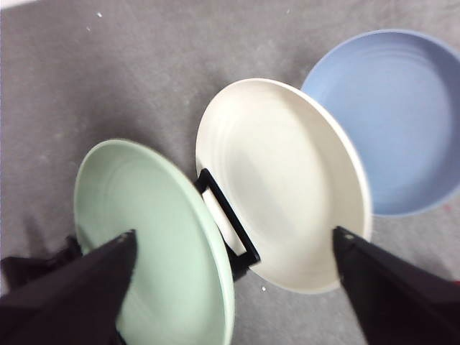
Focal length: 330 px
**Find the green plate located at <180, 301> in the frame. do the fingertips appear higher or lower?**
higher

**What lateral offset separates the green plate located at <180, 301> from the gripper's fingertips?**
left: 4.8 centimeters

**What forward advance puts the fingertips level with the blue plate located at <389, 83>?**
25.6 centimeters

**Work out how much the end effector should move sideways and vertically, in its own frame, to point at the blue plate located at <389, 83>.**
right: 16.8 centimeters, up: 3.8 centimeters

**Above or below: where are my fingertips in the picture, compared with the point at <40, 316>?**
above

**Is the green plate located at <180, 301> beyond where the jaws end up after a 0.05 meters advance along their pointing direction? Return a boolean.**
true

